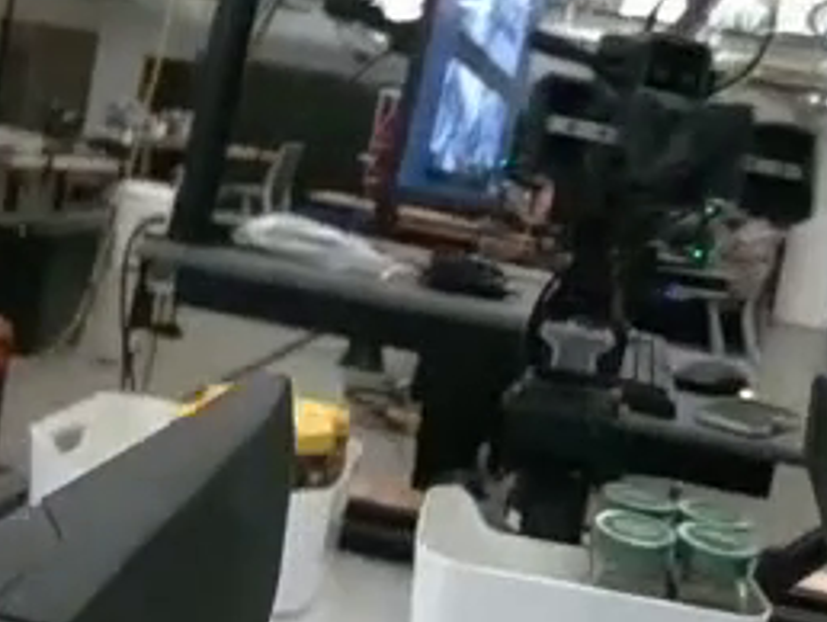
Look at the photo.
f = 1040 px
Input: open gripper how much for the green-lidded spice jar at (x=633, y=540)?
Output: 43 mm
